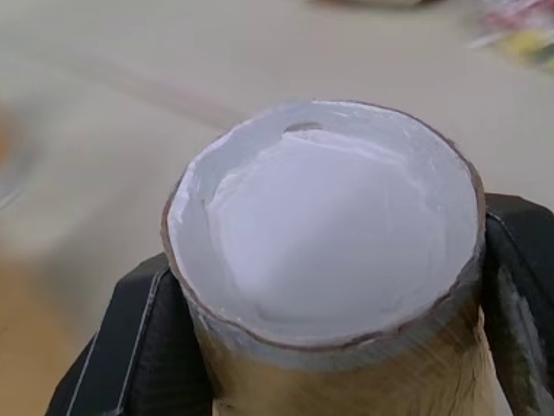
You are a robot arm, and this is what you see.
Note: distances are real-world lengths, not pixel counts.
point (375, 256)–point (458, 165) distance = 0.020 m
range to point (119, 390) = 0.063 m
spatial distance point (553, 284) to point (119, 390) = 0.049 m
